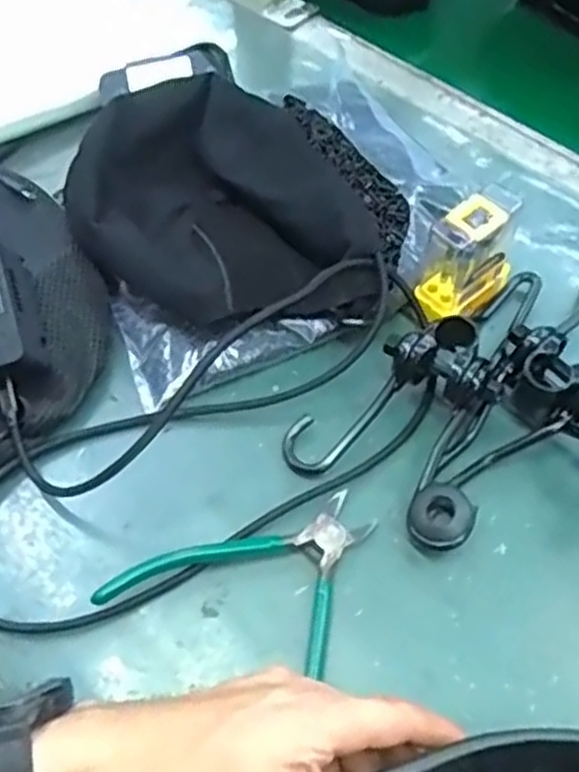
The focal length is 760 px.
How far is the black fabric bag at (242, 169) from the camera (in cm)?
50.9
